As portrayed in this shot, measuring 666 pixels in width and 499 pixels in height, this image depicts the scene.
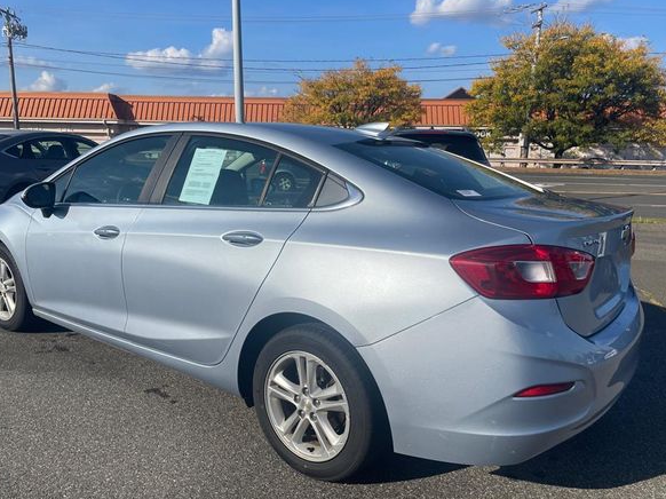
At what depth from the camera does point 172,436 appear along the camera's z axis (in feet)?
10.0

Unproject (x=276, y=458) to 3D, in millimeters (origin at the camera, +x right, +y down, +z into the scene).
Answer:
(-274, 1007, 2878)

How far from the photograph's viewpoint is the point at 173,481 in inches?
105

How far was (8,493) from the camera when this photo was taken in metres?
2.53

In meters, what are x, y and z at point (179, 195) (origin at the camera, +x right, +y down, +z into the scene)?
(-0.85, -0.30, 3.29)

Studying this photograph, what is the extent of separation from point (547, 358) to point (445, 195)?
2.71 ft

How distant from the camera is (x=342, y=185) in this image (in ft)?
8.92

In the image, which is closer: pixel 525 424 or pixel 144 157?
pixel 525 424

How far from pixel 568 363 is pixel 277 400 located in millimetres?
1270

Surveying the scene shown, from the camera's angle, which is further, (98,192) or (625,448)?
(98,192)

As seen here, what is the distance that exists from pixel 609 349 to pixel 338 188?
1.33 meters

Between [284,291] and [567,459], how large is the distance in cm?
159

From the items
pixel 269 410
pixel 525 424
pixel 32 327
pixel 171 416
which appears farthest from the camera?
pixel 32 327

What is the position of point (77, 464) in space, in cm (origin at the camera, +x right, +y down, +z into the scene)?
(-120, 100, 277)

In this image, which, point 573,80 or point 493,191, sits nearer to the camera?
point 493,191

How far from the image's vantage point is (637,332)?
2795 millimetres

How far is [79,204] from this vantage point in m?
3.76

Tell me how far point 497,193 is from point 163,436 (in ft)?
6.89

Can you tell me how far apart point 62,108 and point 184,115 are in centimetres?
859

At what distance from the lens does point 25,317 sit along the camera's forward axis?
435 cm

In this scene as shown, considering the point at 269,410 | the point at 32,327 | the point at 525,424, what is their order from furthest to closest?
the point at 32,327
the point at 269,410
the point at 525,424

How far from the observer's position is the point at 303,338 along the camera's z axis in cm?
256

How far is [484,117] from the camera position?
122 feet
